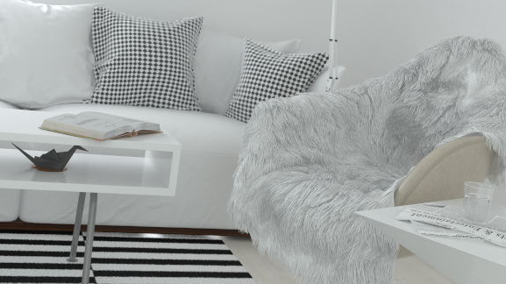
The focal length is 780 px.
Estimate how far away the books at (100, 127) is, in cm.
245.7
